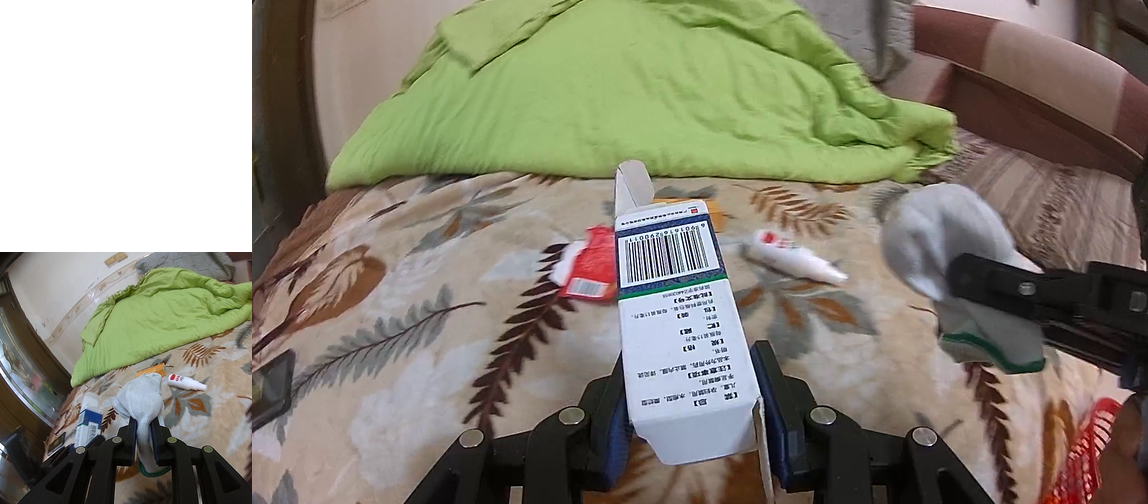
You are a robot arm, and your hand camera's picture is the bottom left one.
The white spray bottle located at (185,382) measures 29 millimetres across.
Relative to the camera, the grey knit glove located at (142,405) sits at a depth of 108 millimetres.
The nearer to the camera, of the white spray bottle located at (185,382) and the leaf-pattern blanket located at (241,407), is the leaf-pattern blanket.
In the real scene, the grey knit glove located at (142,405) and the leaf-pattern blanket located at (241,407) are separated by 188 millimetres, point to point.
